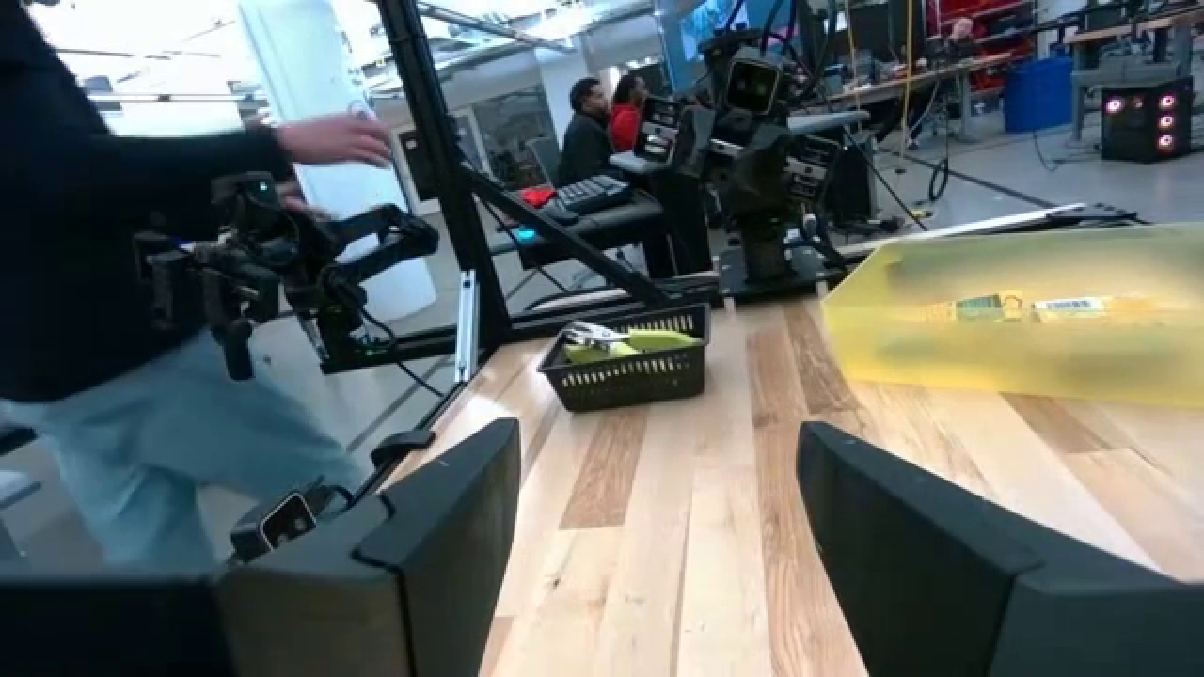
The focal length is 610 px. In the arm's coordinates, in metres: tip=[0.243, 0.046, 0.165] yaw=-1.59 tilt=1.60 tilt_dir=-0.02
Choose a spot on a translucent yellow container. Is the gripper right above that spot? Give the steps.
Translucent yellow container: at (903, 348)
Spot straight below the gripper: below the picture
Error right in the picture ≈ 0.190 m
Error up in the picture ≈ 0.348 m
Picture right, in the arm's axes = (cos(yaw), sin(yaw)) = (cos(-1.59), sin(-1.59)) = (-0.019, -1.000)
Picture up, in the arm's axes = (-sin(yaw), cos(yaw)) = (1.000, -0.019)
Move = error right × picture right + error up × picture up = 0.190 × (-0.019, -1.000) + 0.348 × (1.000, -0.019) = (0.344, -0.197) m
Target = tip + move = (0.243, 0.046) + (0.344, -0.197) = (0.587, -0.151) m
Distance to move = √(0.344² + (-0.197)²) = 0.396 m
Lined up (within 0.02 m)? 0.396 ≥ 0.02, so no
